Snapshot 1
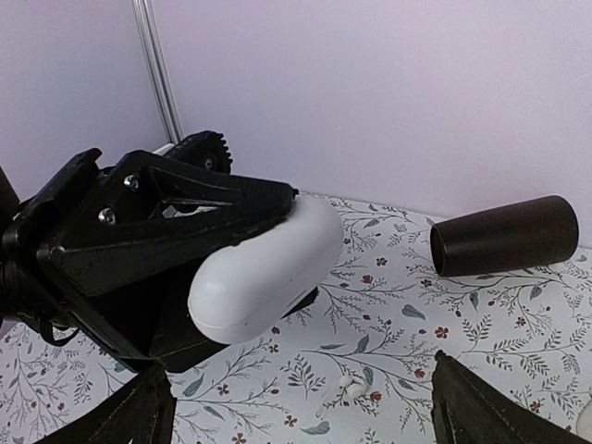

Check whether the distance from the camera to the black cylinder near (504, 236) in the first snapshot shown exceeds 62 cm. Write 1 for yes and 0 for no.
0
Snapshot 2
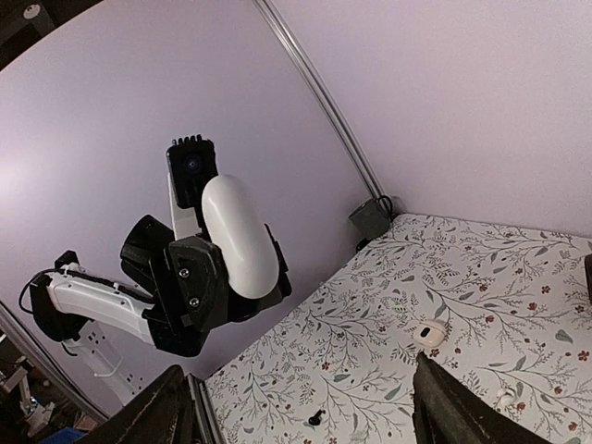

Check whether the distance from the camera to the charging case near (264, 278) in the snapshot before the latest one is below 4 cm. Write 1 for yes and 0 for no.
0
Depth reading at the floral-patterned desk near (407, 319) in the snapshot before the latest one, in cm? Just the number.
34.8
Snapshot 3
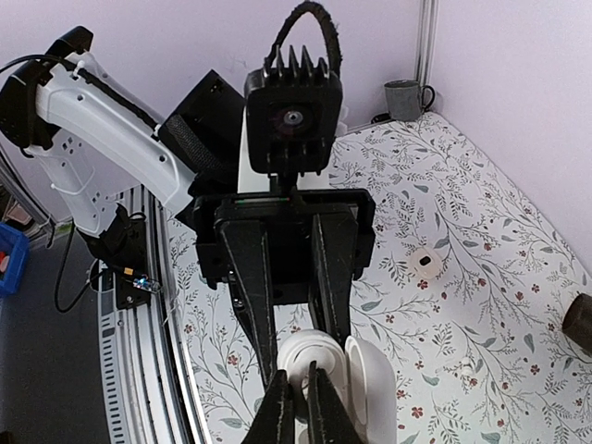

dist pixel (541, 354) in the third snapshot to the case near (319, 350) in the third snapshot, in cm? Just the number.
48.0
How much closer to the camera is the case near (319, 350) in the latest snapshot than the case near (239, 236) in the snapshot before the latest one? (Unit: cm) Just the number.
4.6
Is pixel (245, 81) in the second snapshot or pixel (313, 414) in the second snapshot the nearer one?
pixel (313, 414) in the second snapshot
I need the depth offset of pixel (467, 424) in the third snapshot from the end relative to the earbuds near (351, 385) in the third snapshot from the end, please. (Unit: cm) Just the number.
-21.4
